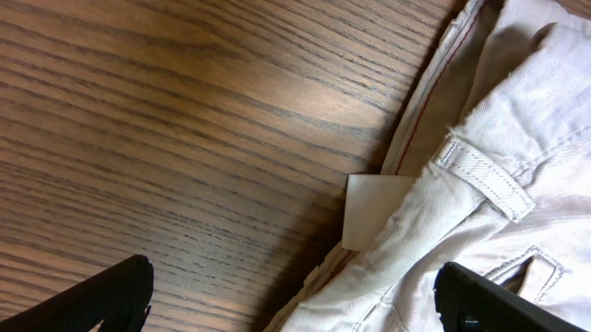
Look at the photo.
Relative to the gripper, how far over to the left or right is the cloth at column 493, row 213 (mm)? It comes to 85 mm right.
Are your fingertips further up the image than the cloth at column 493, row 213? No.
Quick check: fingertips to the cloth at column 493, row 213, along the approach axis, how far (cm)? Approx. 3.6 cm.
